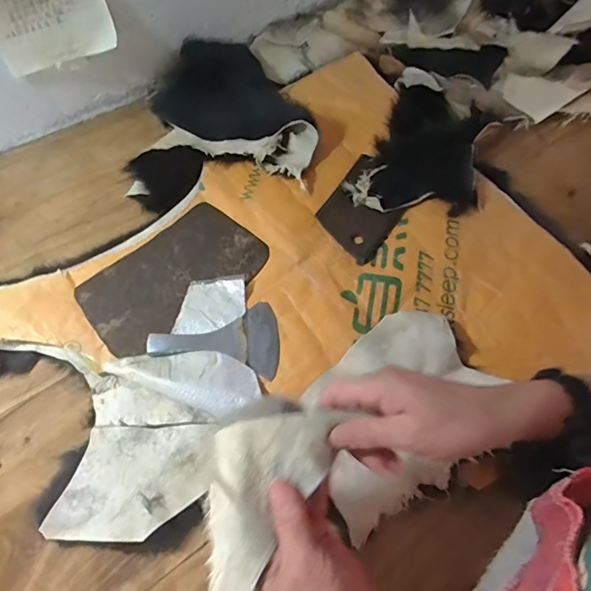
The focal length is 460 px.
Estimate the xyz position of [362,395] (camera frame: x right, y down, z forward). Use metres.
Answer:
(0.049, 0.073, 0.337)

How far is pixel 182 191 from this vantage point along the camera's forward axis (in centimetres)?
61.6

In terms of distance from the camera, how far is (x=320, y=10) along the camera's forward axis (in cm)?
73.2

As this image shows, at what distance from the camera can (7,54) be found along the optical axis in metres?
0.54

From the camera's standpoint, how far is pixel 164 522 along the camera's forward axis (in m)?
0.42

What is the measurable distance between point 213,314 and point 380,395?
0.25m

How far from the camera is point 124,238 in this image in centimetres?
57.0

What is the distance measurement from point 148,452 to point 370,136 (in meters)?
0.49

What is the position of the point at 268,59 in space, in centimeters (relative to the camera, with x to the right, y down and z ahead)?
(-4.3, -37.6, 73.3)

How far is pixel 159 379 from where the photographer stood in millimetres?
466

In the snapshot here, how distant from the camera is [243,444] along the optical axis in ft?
1.06

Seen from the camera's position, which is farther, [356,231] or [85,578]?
[356,231]

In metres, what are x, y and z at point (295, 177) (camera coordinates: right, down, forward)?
(0.001, -0.155, 0.606)

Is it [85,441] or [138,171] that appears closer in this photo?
[85,441]

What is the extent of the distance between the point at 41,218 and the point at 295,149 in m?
0.34

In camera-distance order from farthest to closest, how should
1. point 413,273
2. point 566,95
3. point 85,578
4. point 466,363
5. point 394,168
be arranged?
point 566,95 > point 394,168 > point 413,273 > point 466,363 > point 85,578

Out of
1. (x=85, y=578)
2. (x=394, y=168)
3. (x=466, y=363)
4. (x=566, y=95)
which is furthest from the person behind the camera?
(x=566, y=95)

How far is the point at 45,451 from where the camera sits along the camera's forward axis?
0.46 meters

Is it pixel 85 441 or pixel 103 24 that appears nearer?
pixel 85 441

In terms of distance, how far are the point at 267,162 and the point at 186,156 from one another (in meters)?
0.11

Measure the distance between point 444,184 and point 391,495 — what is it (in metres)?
0.39

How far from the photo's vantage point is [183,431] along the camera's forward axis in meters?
0.46

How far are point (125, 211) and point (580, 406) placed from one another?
0.53 m
